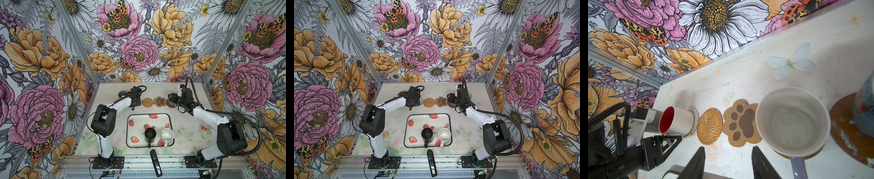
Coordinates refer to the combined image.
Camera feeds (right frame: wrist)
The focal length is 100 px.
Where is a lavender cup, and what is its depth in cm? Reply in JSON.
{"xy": [792, 121], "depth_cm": 20.3}
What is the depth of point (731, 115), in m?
0.295
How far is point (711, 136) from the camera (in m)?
0.307
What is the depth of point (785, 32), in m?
0.308
